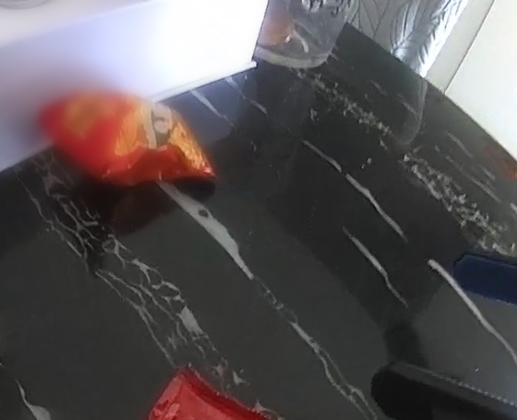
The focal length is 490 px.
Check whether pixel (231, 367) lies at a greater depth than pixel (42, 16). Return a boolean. False
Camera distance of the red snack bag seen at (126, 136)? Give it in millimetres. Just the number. 174
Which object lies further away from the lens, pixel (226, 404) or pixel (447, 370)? pixel (447, 370)
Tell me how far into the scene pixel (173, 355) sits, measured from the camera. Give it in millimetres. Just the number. 156
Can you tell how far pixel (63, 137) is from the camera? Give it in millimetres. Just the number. 173
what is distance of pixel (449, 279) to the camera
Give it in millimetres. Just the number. 228
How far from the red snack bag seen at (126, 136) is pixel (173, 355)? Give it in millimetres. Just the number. 80
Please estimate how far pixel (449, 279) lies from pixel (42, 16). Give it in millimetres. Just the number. 276
